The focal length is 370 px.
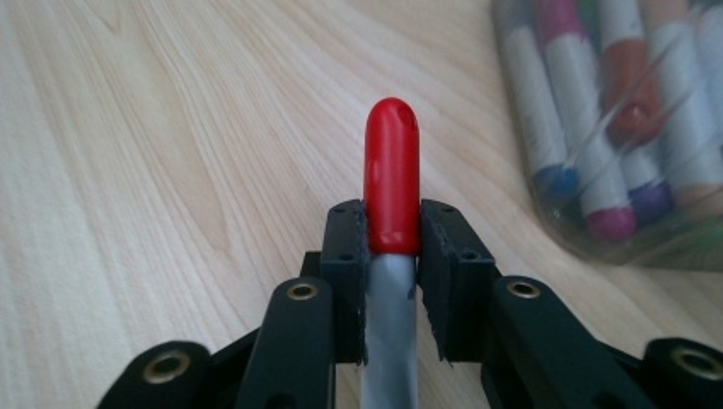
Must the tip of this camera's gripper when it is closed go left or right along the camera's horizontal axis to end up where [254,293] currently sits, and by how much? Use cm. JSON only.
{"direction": "left", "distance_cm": 4.6}

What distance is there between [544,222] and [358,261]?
10.3 centimetres

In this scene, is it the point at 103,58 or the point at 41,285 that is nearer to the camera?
the point at 41,285

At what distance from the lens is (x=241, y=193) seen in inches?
5.81

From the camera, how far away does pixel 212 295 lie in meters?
0.128

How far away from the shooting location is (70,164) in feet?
0.491

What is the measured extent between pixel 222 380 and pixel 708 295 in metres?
0.169

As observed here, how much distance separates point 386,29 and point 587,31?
9.6cm

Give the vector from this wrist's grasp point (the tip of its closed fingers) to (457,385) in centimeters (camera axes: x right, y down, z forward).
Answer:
(2.2, 5.2, 0.6)

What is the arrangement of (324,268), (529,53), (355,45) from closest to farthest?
1. (324,268)
2. (529,53)
3. (355,45)

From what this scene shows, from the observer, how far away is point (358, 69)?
0.606 feet

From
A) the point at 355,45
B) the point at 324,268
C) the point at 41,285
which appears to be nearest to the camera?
the point at 324,268

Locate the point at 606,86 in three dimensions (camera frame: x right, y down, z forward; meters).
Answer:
(0.097, -0.047, 0.146)

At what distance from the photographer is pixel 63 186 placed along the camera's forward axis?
0.145 metres

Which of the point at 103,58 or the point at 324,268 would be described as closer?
the point at 324,268

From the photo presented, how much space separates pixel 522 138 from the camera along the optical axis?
0.161 meters

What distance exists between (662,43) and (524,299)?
143 millimetres

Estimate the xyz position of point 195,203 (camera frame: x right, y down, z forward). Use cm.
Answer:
(-6.5, 0.0, 14.4)

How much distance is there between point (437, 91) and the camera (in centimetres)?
18.1

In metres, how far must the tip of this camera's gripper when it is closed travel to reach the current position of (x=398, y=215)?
0.016

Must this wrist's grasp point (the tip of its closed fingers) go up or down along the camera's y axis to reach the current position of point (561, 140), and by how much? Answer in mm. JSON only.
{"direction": "up", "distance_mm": 32}

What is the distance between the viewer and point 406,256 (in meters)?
0.095

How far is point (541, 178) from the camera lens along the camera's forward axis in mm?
142

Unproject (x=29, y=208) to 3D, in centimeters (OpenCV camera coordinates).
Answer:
(-12.5, 0.1, 13.9)

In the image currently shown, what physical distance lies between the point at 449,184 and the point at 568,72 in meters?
0.069

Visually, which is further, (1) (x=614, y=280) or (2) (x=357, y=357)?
(1) (x=614, y=280)

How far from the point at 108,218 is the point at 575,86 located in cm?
19.2
